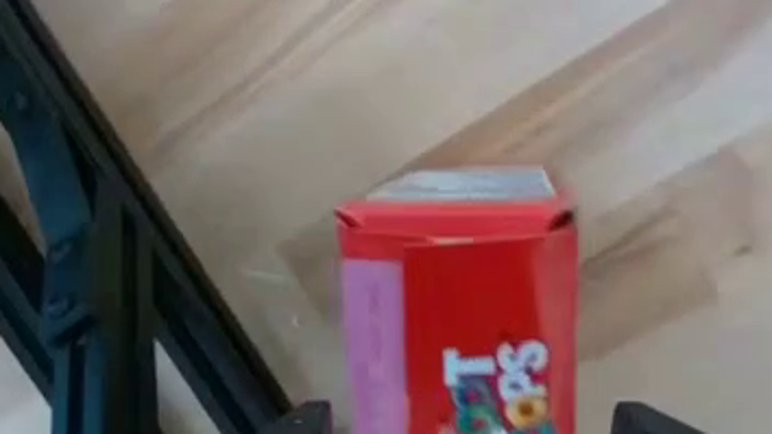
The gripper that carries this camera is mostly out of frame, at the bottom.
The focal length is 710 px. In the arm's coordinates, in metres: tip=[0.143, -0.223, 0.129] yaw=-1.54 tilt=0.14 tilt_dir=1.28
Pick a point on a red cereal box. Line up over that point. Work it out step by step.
Red cereal box: pixel (459, 238)
Going straight down, the gripper lands at: (478, 393)
Offset right in the picture: about -0.003 m
Offset up in the picture: about 0.027 m
Picture right, in the arm's axes = (cos(yaw), sin(yaw)) = (cos(-1.54), sin(-1.54)) = (0.031, -1.000)
Picture up, in the arm's axes = (-sin(yaw), cos(yaw)) = (1.000, 0.031)
Move = offset right * picture right + offset up * picture up = -0.003 * (0.031, -1.000) + 0.027 * (1.000, 0.031) = (0.027, 0.004) m
Target = tip + move = (0.143, -0.223) + (0.027, 0.004) = (0.170, -0.219) m
Distance to move = sqrt(0.027^2 + 0.004^2) = 0.027 m
Lined up before moving (within 0.02 m)? 0.027 >= 0.02, so no
